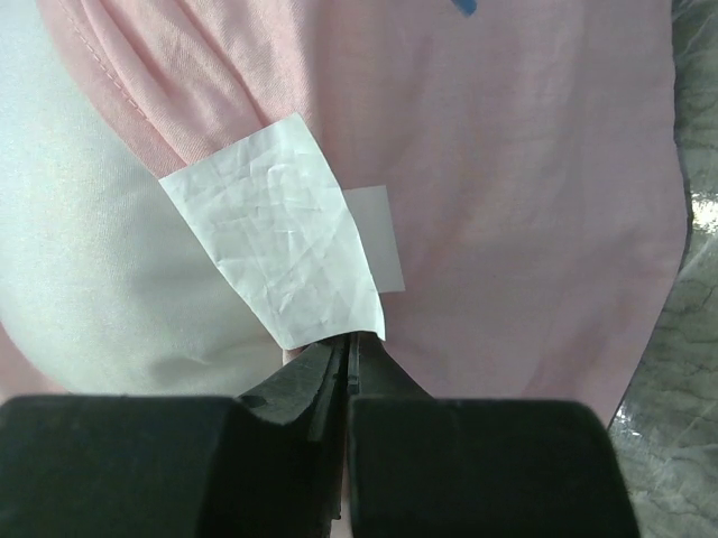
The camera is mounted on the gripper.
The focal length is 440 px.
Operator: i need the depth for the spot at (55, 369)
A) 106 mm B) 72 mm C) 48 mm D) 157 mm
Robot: D) 157 mm
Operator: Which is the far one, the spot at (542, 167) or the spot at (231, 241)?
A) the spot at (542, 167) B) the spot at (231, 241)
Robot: A) the spot at (542, 167)
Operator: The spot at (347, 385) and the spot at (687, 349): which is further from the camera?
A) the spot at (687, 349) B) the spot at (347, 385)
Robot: A) the spot at (687, 349)
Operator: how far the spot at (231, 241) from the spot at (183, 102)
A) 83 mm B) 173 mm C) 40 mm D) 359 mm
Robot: C) 40 mm
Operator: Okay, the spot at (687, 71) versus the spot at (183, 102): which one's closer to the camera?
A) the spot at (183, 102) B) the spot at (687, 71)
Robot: A) the spot at (183, 102)
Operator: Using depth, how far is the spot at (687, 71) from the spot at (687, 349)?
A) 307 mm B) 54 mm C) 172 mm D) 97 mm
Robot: D) 97 mm
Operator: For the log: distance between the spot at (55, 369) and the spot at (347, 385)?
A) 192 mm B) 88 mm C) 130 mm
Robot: C) 130 mm
